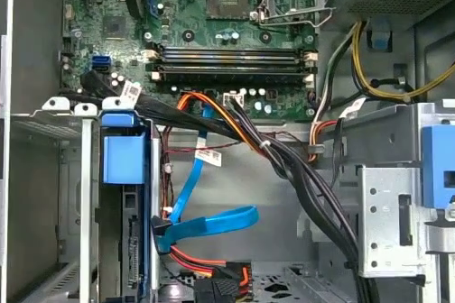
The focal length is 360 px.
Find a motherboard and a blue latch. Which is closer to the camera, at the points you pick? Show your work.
Motherboard: at (201, 18), depth ~ 34.6 cm
Blue latch: at (449, 167), depth ~ 19.1 cm
Depths: 19.1 < 34.6
Closer to the camera: blue latch
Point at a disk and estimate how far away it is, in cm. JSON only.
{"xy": [128, 243], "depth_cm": 20.2}
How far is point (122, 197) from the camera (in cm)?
20.2
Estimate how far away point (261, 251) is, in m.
0.357
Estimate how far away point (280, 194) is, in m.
0.360
